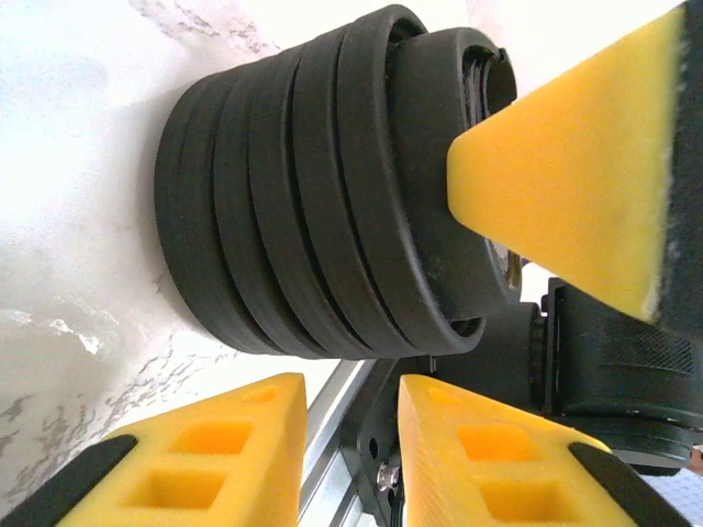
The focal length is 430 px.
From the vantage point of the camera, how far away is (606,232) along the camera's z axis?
5.3 centimetres

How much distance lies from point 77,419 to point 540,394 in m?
0.195

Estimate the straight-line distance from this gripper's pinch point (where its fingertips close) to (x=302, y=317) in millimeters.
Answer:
21

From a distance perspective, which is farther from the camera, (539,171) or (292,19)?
(292,19)

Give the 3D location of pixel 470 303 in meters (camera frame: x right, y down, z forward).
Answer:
(0.026, 0.009, 0.092)

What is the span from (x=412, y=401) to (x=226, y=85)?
8.4 centimetres

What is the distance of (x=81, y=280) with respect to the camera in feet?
0.305

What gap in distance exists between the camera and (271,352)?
4.73 inches

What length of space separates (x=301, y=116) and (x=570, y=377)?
0.174 metres

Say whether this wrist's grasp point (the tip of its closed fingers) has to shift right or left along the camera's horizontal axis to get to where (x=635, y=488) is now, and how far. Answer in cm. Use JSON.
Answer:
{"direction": "right", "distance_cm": 3.5}

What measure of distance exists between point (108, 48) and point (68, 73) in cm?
1.2

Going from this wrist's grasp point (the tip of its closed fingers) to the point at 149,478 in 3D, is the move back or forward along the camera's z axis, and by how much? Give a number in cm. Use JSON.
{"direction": "back", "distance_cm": 3.8}

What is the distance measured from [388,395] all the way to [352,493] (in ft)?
0.152

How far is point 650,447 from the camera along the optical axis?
17.0cm

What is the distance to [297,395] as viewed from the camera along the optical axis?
0.275ft

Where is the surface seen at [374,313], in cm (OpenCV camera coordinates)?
(0.5, 1.1, 8.9)

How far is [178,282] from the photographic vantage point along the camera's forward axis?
0.110 metres

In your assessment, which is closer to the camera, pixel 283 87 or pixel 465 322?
pixel 283 87

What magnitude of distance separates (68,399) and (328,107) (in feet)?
0.267

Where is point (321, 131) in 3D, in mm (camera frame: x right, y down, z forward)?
(-5, -25, 82)

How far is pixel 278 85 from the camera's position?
90 mm

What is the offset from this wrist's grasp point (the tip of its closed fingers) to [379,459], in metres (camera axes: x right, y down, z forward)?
(0.013, 0.063, 0.106)

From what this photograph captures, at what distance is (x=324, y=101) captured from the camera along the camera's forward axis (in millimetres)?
83

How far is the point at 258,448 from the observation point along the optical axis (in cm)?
6.2

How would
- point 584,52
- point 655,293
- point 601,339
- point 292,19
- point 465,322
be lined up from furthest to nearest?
point 584,52, point 601,339, point 292,19, point 465,322, point 655,293

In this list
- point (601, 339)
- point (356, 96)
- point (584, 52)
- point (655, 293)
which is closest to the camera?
point (655, 293)

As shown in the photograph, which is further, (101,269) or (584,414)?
(584,414)
